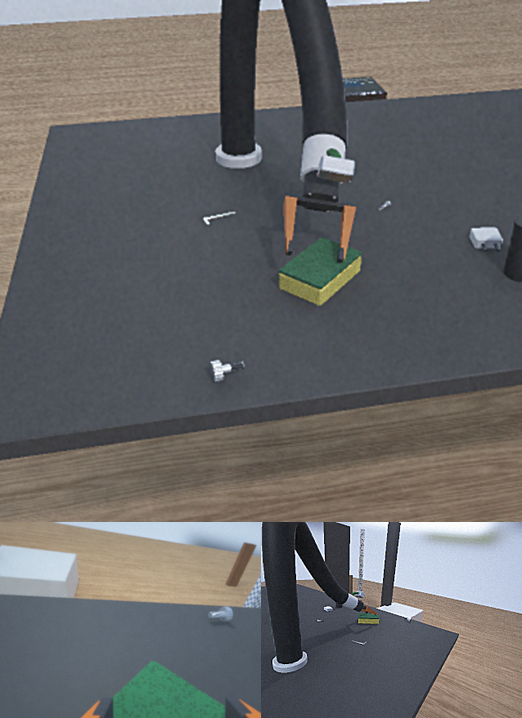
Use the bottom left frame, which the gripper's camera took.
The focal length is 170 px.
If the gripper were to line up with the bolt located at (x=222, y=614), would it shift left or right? I'd say right.
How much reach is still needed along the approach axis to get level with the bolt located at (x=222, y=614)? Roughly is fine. Approx. 18 cm.
